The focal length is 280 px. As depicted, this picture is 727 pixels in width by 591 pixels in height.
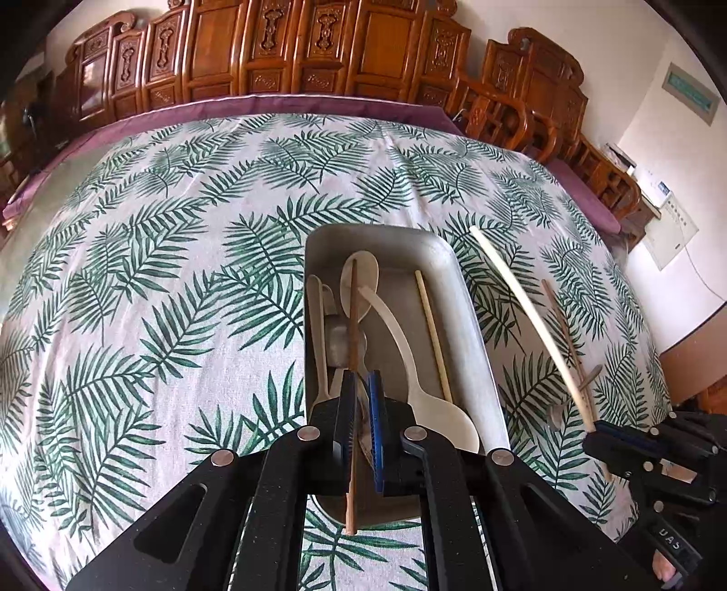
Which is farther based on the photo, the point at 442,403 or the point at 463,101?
the point at 463,101

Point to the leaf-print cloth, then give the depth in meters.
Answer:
(150,282), 0.214 meters

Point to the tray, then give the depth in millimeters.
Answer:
(448,255), 225 millimeters

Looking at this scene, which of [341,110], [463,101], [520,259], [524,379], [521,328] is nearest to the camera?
[524,379]

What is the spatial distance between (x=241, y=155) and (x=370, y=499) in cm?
44.4

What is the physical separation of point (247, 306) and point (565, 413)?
32.5cm

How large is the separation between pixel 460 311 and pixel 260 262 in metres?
0.182

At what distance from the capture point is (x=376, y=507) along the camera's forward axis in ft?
0.506

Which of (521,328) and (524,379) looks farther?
(521,328)

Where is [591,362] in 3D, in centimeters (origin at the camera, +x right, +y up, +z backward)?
(28.8, -6.6, -26.0)

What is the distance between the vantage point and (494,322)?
0.261 m

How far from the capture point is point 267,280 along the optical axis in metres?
0.239

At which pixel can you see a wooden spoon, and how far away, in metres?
(361,282), 0.233 metres

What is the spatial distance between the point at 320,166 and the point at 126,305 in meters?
0.300

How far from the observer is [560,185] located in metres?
0.551

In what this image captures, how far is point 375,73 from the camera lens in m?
0.829

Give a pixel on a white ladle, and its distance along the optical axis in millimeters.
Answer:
(445, 422), 180 millimeters

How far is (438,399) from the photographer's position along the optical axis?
0.191m

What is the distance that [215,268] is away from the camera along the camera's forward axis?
236 millimetres

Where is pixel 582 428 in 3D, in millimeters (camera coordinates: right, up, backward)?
(237, -128, -212)

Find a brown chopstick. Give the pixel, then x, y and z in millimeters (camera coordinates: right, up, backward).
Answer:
(352, 328), at (-8, -14, -217)

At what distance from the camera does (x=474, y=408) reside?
0.605 feet
